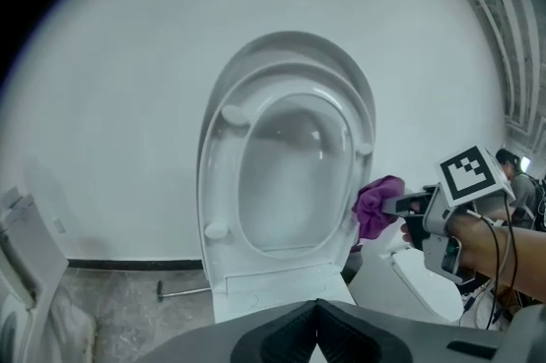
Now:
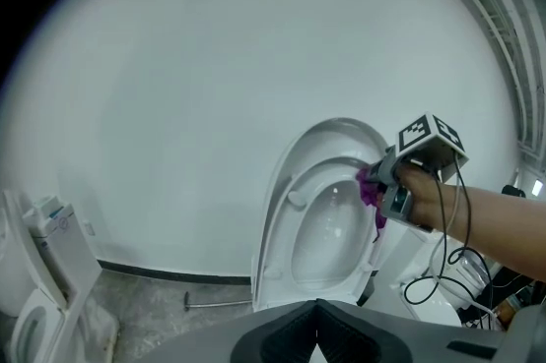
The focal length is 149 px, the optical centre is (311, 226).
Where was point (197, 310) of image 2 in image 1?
[171, 299]
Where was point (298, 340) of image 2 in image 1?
on the gripper
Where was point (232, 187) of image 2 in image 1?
[189, 151]
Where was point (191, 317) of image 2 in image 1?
[165, 307]
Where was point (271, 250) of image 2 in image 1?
[210, 196]
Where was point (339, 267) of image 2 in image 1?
[315, 229]
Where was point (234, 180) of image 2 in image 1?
[191, 143]
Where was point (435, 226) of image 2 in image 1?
moved
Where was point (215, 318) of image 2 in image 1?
[190, 306]
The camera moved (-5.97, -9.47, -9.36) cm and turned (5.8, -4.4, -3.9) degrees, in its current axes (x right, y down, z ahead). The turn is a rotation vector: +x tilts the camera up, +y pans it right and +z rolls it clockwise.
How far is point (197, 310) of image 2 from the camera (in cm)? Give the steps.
Match in image 1: (171, 299)
Lens distortion: too large to triangulate
Depth by eye ≈ 69.1 cm
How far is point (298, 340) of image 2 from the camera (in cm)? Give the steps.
Match in image 1: it moves with the camera, so can't triangulate
Depth by eye ≈ 8.1 cm
